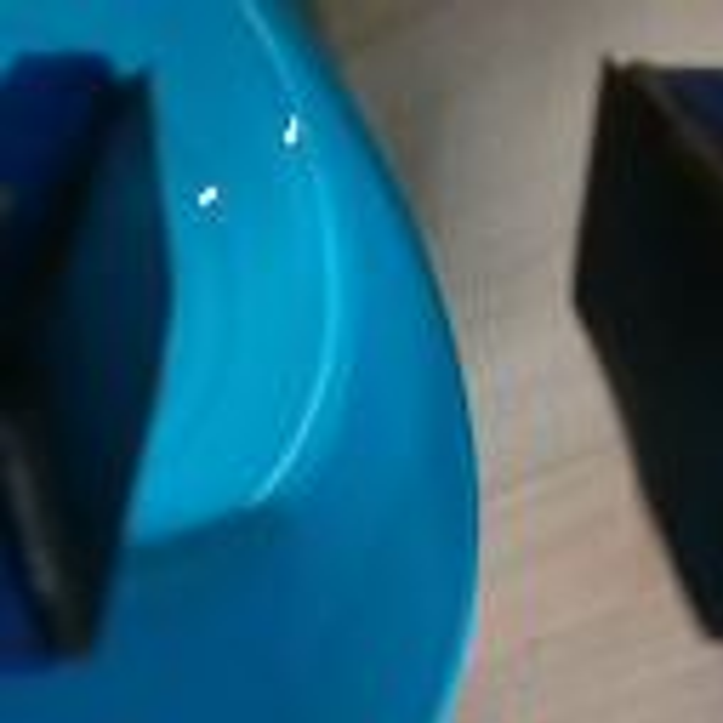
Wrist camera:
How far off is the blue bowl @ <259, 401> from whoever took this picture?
11.1 cm.
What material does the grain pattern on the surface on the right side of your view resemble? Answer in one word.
Wood
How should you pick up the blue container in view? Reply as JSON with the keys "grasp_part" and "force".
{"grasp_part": "rim", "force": "gentle"}
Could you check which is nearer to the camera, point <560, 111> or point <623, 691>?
Point <560, 111>.
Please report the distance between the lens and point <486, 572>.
12.9 cm.
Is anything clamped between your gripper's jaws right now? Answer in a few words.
No, the jaws are open.
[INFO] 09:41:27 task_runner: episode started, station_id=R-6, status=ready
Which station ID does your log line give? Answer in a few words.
Station R-6
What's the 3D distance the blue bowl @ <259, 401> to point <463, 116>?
4.5 cm.
